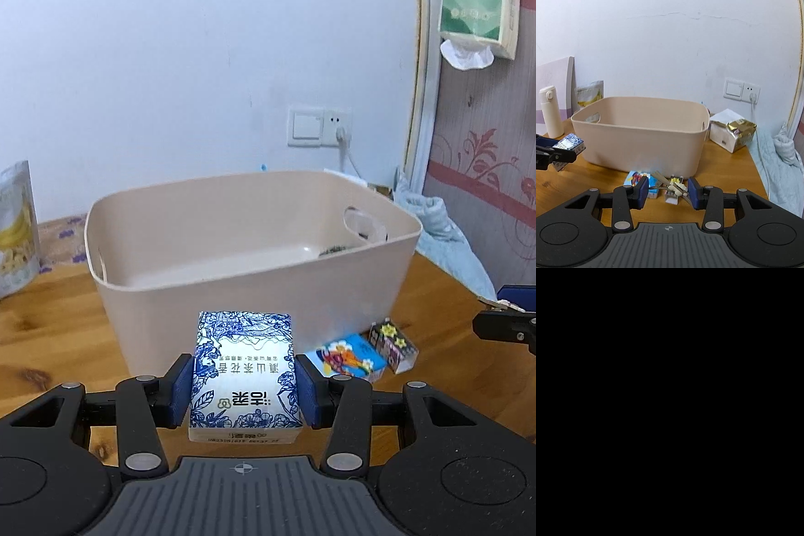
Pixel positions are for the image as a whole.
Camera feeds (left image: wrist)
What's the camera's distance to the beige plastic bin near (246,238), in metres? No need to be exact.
0.44
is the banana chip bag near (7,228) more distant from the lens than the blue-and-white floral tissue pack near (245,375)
yes
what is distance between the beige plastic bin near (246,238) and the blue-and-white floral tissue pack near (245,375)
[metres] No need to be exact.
0.32
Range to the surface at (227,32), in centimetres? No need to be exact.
53
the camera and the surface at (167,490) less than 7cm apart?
yes
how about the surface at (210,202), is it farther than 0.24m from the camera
yes
